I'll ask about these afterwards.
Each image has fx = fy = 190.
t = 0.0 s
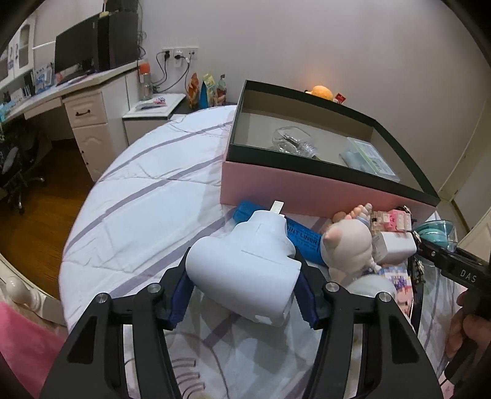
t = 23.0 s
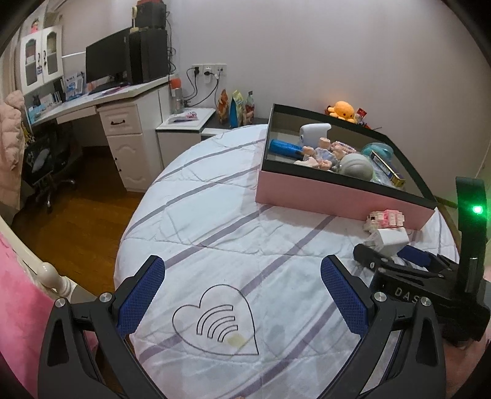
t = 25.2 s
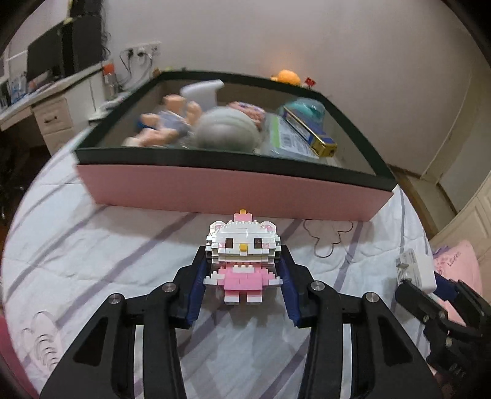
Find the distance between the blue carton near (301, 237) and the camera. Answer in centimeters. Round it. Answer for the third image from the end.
14 cm.
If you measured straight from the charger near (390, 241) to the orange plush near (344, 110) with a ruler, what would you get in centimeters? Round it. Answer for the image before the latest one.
113 cm.
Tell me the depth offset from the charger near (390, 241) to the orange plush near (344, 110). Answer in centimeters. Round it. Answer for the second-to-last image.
81 cm.
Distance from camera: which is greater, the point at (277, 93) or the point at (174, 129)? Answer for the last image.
The point at (277, 93).
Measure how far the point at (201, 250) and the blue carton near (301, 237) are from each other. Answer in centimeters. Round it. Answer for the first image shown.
8 cm.
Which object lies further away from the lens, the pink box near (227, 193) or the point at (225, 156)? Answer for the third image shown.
The pink box near (227, 193).
